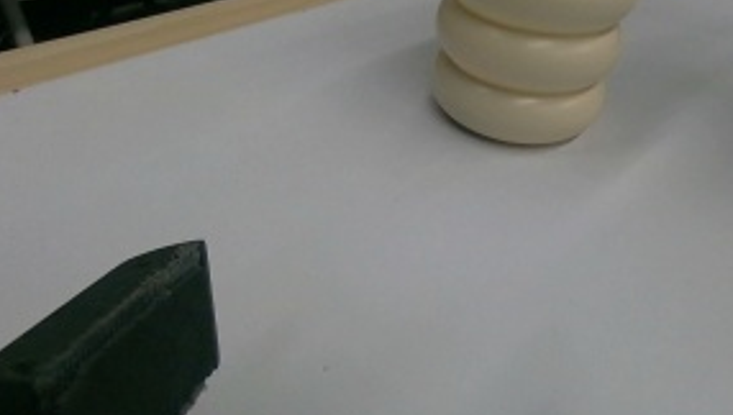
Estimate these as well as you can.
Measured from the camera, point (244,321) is 21.6 centimetres away.
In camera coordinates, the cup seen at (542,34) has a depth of 26.3 centimetres.
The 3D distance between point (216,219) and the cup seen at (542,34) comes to 17.5 centimetres.
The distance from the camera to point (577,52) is 26.6 centimetres.
